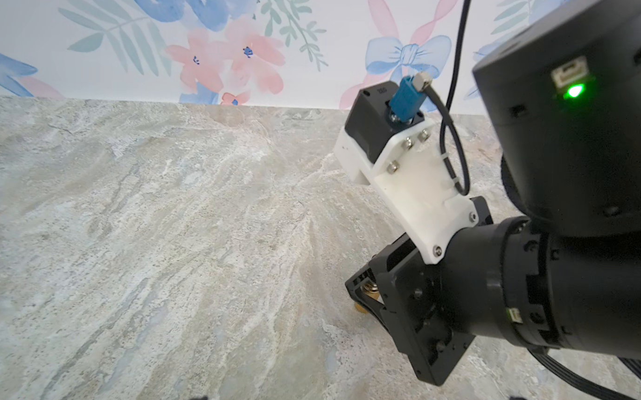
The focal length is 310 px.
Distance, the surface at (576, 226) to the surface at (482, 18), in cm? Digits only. 50.3
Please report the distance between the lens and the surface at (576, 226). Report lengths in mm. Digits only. 92
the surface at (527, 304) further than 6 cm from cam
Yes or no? Yes.
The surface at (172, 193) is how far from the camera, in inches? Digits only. 13.4
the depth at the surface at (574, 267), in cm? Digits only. 10.7
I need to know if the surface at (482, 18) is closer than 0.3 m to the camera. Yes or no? No.
